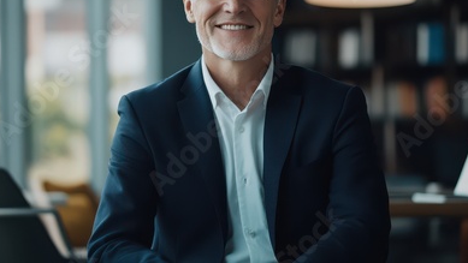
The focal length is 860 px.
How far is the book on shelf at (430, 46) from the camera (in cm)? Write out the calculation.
Endpoints: (431, 22), (430, 64)
Real size ≈ 35.7 cm
Apparent size = √((431 − 430)² + (64 − 22)²) = 42 px
Distance from the camera = focal length × real size ÷ apparent size = 860 × 35.7 ÷ 42 = 731.0 cm
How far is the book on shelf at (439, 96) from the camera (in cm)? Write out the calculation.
Endpoints: (434, 77), (441, 122)
Real size ≈ 38.9 cm
Apparent size = √((441 − 434)² + (122 − 77)²) = 46 px
Distance from the camera = focal length × real size ÷ apparent size = 860 × 38.9 ÷ 46 = 727.3 cm
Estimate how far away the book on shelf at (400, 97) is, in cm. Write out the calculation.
Endpoints: (401, 81), (401, 117)
Real size ≈ 31.4 cm
Apparent size = 117 − 81 = 36 px
Distance from the camera = focal length × real size ÷ apparent size = 860 × 31.4 ÷ 36 = 750.1 cm
